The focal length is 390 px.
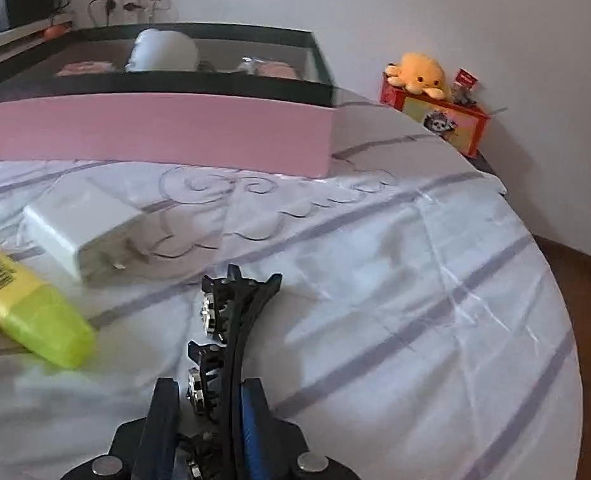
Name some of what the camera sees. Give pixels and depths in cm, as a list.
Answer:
- orange plush toy (420, 75): 105.2 cm

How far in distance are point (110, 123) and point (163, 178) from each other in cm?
5.0

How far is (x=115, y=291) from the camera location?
14.2 centimetres

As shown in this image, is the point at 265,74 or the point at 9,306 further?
the point at 265,74

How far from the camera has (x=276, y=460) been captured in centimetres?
7.5

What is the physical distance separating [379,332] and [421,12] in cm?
130.6

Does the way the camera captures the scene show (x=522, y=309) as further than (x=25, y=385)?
Yes

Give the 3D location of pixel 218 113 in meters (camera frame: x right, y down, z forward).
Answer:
(-0.040, -0.072, 0.211)

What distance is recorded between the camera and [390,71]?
1.114m

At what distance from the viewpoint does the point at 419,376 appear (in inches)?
5.18

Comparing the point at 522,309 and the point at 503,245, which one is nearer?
the point at 522,309

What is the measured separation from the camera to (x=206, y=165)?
0.230m

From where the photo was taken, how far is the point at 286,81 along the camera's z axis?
0.666 feet

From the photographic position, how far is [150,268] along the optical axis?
0.155 m

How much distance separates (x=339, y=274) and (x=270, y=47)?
32.0 centimetres

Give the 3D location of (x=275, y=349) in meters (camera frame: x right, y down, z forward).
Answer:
(-0.006, 0.038, 0.132)

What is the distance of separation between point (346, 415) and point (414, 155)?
0.219m

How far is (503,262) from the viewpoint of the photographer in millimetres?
198
